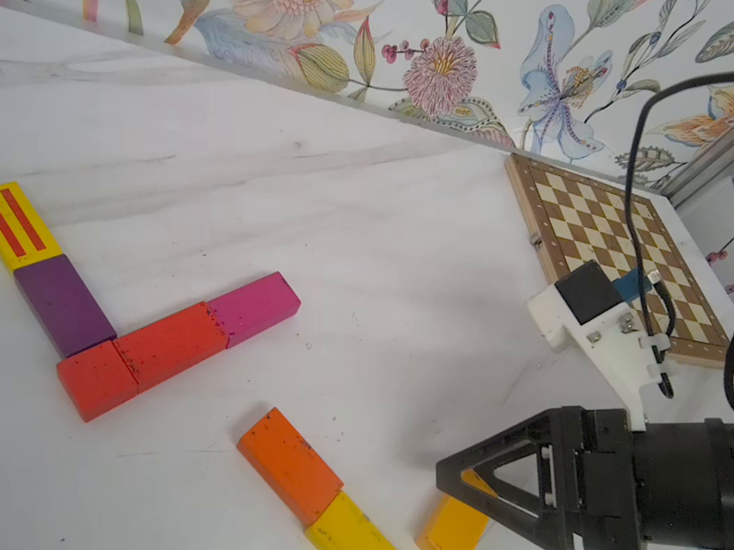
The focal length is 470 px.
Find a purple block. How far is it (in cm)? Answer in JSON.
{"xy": [60, 299], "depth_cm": 26.4}
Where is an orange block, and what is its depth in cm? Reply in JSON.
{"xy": [274, 447], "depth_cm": 26.9}
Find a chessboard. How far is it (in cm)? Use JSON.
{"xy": [572, 205], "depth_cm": 54.9}
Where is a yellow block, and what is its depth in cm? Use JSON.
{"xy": [344, 534], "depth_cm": 26.0}
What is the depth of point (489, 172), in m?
0.54
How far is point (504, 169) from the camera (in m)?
0.56
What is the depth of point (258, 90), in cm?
45.1
